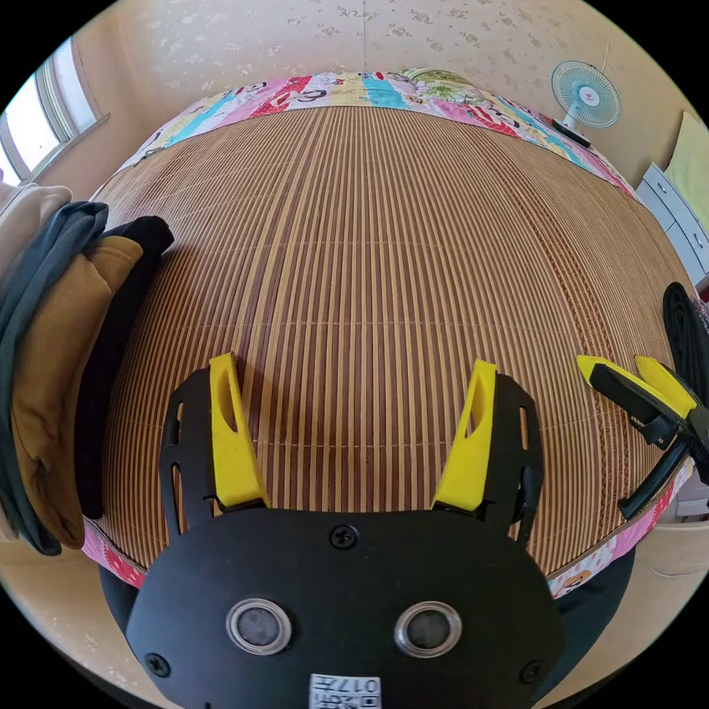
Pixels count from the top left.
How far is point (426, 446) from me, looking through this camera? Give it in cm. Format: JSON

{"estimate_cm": 12.2}

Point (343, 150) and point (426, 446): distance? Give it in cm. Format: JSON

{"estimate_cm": 34.0}

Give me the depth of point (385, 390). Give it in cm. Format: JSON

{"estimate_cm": 13.3}

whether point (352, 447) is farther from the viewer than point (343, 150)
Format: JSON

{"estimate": false}

